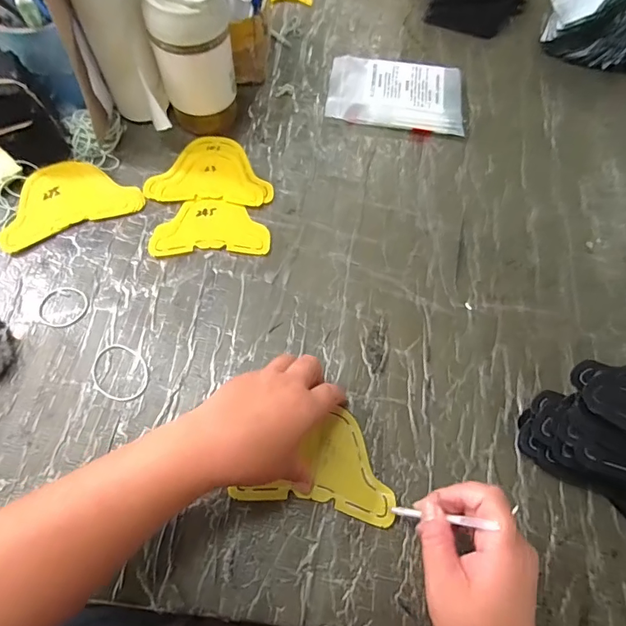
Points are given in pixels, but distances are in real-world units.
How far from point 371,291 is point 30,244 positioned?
0.367 meters

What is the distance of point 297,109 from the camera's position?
559mm

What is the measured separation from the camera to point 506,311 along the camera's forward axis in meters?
0.456

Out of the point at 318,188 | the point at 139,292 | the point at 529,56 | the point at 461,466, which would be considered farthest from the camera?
the point at 529,56

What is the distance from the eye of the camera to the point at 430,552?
289 mm

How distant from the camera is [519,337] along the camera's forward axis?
443 mm

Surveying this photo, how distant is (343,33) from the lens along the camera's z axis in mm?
616

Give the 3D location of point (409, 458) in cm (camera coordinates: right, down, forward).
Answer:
(8.7, 13.2, 39.1)

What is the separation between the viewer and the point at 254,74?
0.555 m

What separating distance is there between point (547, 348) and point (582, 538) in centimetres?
17.2

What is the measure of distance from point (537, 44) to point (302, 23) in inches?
13.35

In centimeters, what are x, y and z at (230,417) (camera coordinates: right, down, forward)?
(-5.8, 7.3, 30.2)

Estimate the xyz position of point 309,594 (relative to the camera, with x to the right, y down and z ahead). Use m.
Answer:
(-0.002, 0.224, 0.342)

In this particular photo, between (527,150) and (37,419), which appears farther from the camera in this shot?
(527,150)

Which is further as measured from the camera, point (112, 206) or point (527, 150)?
point (527, 150)

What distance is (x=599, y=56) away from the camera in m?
0.586

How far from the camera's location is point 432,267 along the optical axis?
474 millimetres

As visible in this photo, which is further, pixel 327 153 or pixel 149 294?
pixel 327 153

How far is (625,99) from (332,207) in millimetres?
450

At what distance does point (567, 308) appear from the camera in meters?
0.461

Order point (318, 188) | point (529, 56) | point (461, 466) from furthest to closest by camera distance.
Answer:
1. point (529, 56)
2. point (318, 188)
3. point (461, 466)

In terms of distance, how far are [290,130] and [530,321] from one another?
0.364 m

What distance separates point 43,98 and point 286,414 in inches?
18.40
